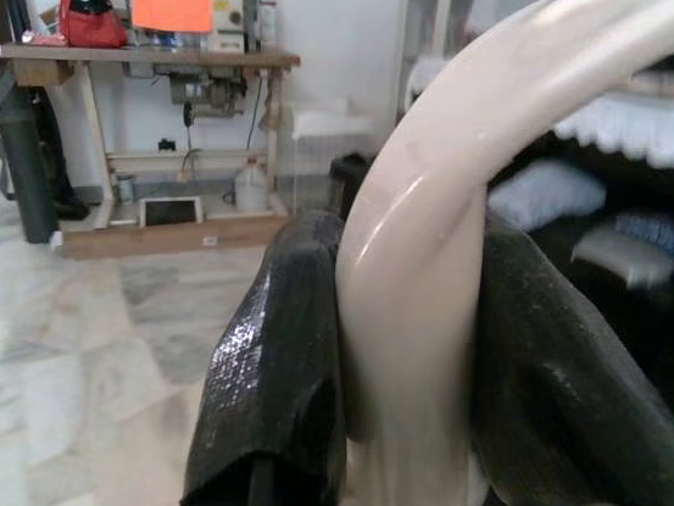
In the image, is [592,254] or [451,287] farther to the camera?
[592,254]

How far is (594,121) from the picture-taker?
3.323 ft

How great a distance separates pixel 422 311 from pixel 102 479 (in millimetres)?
1159

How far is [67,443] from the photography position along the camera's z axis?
1.088 metres

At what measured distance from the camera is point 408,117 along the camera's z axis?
6.4 centimetres

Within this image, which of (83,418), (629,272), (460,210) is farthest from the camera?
(83,418)

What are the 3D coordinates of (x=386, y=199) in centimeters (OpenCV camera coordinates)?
(0.6, -0.7, 6.0)

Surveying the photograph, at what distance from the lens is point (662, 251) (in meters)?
0.924

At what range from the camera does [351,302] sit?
0.064 m

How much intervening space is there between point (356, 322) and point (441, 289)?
0.012 m

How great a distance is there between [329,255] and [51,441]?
49.74 inches

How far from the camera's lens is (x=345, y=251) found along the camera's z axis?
0.211 feet

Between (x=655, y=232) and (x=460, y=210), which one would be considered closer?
(x=460, y=210)

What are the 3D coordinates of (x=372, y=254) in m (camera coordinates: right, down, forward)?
(0.004, 0.000, 0.060)

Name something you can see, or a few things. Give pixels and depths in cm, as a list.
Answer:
- cream dustpan handle (433, 257): 5.9 cm

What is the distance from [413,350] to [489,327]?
10mm

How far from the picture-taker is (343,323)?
65mm

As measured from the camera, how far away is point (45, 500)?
3.180 feet
